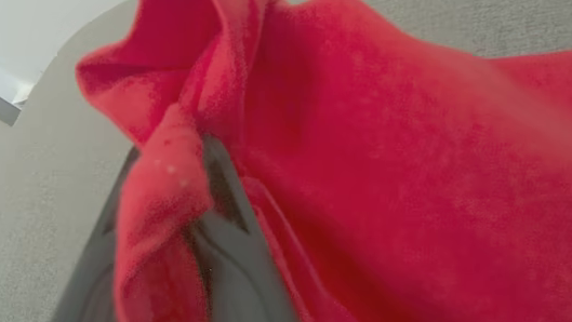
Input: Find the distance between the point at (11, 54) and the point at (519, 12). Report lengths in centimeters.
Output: ~92.4 cm.
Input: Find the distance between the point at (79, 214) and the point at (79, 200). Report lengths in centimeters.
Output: ~1.7 cm.
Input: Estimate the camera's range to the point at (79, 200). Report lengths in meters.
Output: ~0.422 m.
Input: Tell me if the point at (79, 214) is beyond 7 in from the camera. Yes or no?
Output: Yes.
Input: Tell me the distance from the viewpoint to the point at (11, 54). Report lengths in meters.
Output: ~0.926 m.
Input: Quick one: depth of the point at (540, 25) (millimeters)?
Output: ~243 mm.
